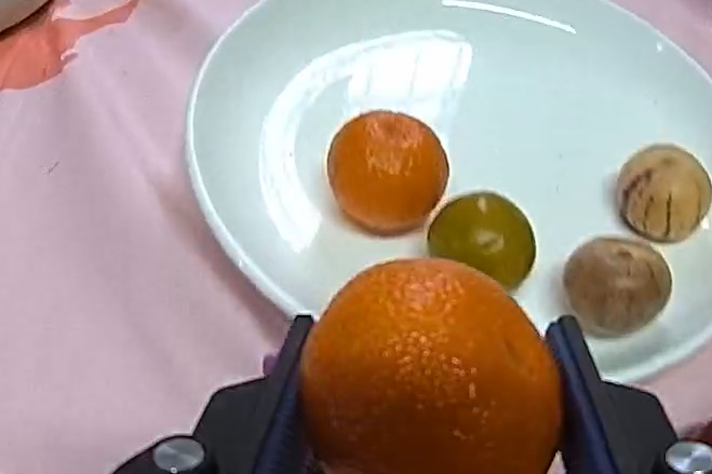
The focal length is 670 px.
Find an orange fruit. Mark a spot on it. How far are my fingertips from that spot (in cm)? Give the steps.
Where the fingertips would meet: at (430, 334), depth ≈ 13.1 cm
Orange fruit: at (429, 380), depth ≈ 8.4 cm
Forward = object depth − fingertip depth = 8.4 − 13.1 = -4.7 cm
Right of the fingertips ≈ 0.0 cm
Down from the fingertips ≈ -0.6 cm
Total distance = √(forward² + right² + down²) = √((-4.7)² + 0.0² + (-0.6)²) = 4.7 cm
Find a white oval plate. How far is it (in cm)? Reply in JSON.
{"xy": [537, 82], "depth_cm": 34.2}
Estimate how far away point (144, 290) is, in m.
0.228
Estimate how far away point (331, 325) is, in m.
0.093
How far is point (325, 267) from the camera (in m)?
0.245
